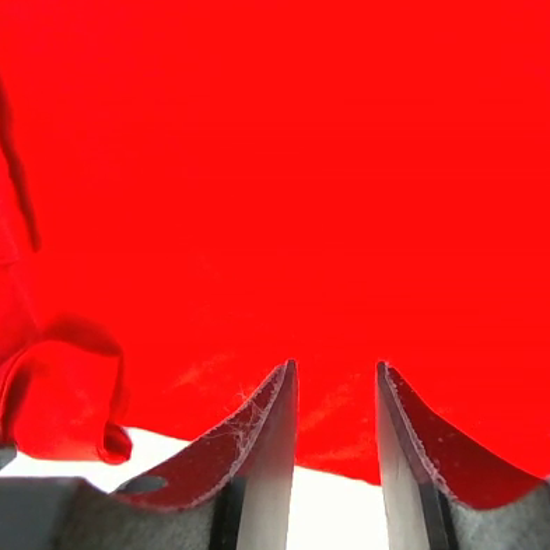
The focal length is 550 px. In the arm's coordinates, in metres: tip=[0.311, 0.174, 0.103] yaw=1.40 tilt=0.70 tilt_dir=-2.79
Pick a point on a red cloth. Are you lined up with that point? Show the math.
Red cloth: at (504, 182)
Going straight down, the gripper lands at: (420, 298)
Offset right in the image ≈ 0.031 m
Offset up in the image ≈ 0.048 m
Image right, in the arm's axes = (cos(yaw), sin(yaw)) = (cos(1.40), sin(1.40)) = (0.170, 0.985)
Image up, in the arm's axes = (-sin(yaw), cos(yaw)) = (-0.985, 0.170)
Move = offset right × image right + offset up × image up = 0.031 × (0.170, 0.985) + 0.048 × (-0.985, 0.170) = (-0.042, 0.039) m
New position = tip + move = (0.311, 0.174) + (-0.042, 0.039) = (0.269, 0.213) m
Distance to move = √((-0.042)² + 0.039²) = 0.057 m
Lined up (within 0.02 m)? 0.057 ≥ 0.02, so no
